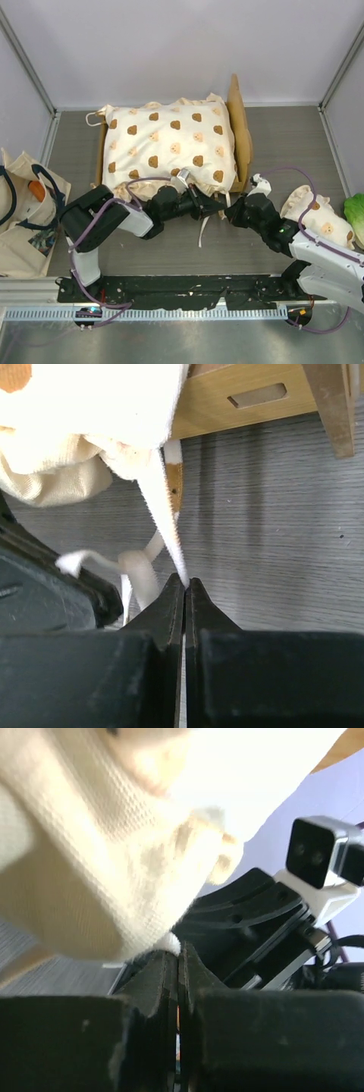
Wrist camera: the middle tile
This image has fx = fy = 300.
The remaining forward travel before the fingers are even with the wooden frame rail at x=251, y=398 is 3.8 cm.
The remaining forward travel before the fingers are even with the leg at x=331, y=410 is 2.1 cm.
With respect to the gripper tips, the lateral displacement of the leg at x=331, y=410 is 5.2 cm to the right.
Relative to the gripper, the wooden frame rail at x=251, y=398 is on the right.
